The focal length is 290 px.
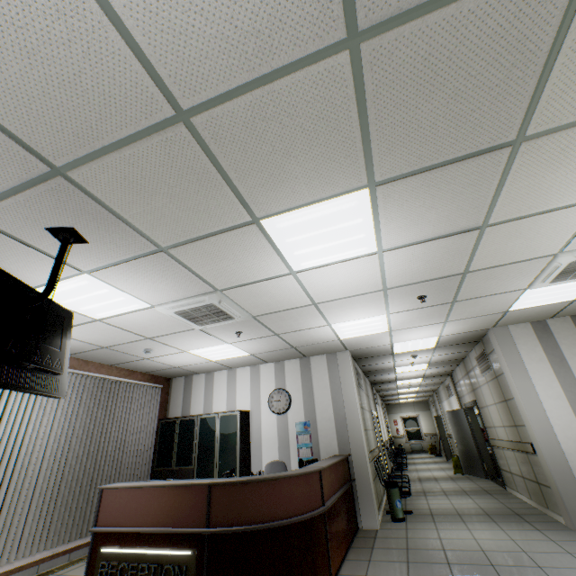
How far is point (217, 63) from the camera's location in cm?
147

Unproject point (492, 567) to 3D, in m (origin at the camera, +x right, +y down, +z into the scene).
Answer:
(2.50, 3.42, 3.52)

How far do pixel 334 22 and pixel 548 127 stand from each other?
164 centimetres

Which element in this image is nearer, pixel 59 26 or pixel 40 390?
pixel 59 26

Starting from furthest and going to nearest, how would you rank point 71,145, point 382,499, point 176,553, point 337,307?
point 382,499
point 337,307
point 176,553
point 71,145

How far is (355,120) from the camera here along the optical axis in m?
1.79

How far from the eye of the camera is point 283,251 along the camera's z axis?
9.79ft

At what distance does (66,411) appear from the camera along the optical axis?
5.24 m

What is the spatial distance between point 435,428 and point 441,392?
8323 mm

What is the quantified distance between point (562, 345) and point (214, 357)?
695 cm

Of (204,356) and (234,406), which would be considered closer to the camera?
(204,356)

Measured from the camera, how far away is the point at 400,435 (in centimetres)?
2083

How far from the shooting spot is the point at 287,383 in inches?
273

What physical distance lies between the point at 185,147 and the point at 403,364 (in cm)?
866

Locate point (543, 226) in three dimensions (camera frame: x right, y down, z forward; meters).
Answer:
(2.59, -0.62, 2.92)

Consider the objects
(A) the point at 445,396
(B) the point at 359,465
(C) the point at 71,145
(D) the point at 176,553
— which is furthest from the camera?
(A) the point at 445,396

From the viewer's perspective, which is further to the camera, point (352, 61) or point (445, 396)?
point (445, 396)

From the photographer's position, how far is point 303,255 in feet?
10.1

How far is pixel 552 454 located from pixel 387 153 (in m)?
6.04

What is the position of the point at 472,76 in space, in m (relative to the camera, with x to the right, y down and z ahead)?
(1.03, -1.18, 1.61)

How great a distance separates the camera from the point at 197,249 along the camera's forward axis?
9.36 ft

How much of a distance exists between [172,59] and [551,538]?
7.11 meters

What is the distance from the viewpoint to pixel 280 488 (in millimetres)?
3328
